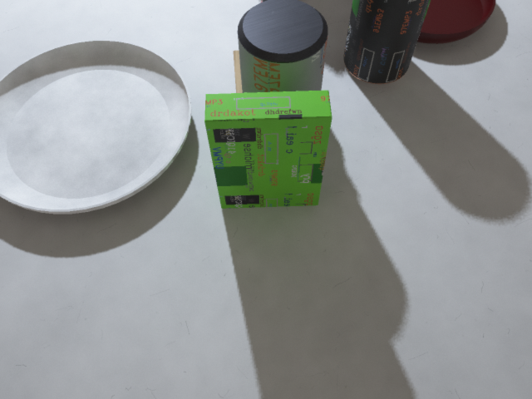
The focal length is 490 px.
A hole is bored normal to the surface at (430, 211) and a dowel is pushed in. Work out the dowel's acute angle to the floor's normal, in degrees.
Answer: 0
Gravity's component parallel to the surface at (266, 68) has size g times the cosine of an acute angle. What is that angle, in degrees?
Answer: 0
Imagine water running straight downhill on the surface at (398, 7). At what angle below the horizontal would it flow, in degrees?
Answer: 90
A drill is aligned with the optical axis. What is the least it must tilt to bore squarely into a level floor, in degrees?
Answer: 30
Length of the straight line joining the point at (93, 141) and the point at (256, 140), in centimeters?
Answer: 19.1
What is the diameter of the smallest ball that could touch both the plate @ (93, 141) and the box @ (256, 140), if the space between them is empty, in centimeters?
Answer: 4.2
